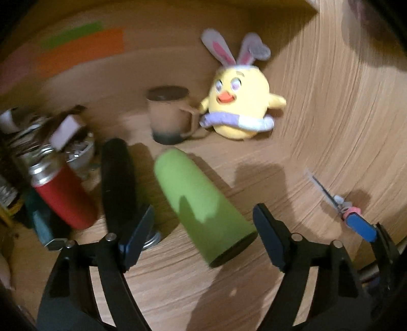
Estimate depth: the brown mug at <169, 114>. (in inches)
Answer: 11 in
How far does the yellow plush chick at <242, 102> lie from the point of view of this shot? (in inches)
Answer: 11 in
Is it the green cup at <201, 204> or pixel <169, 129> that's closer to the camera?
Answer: The green cup at <201, 204>
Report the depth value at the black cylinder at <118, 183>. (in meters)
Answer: 0.18 m
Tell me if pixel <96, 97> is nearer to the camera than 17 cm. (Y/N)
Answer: N
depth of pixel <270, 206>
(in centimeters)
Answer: 23 cm
